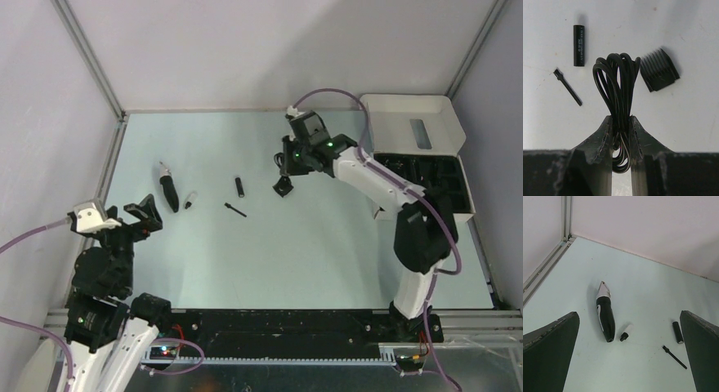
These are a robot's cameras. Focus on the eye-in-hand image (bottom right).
Query: What would you say the width of the trimmer at <605, 313> is? In centimeters, please. Just the number.
Result: 3.9
